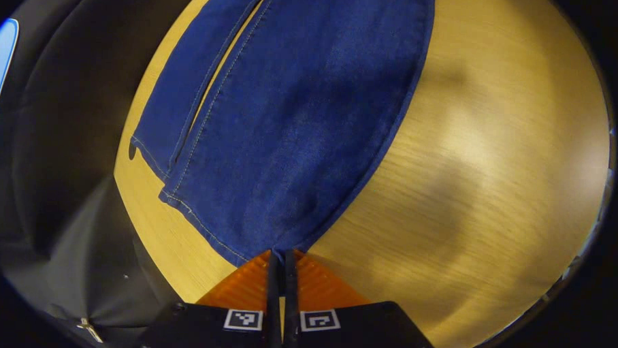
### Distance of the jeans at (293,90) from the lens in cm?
14.7 cm, roughly.

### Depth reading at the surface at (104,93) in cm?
The depth is 28.4 cm.

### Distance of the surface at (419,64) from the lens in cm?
About 10.7 cm from the camera.

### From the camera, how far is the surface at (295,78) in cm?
I'd say 14.7 cm.

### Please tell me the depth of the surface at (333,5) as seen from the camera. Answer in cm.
13.2 cm from the camera.

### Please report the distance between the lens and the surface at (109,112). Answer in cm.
Looks like 32.9 cm.

